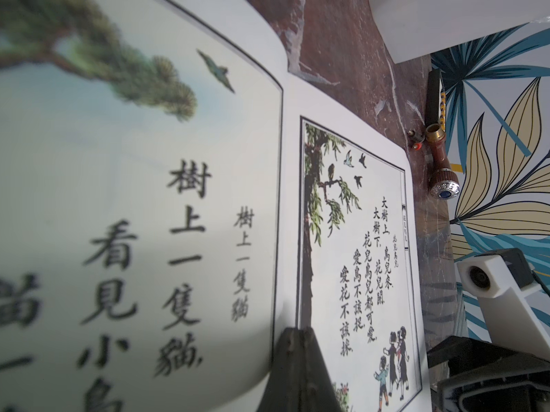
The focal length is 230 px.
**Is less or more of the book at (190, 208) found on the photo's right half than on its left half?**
Less.

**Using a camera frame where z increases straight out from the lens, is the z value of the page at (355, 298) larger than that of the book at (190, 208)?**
Yes.

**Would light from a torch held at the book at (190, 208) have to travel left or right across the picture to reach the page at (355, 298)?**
Right.

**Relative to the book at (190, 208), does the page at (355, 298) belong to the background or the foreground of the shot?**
The background.

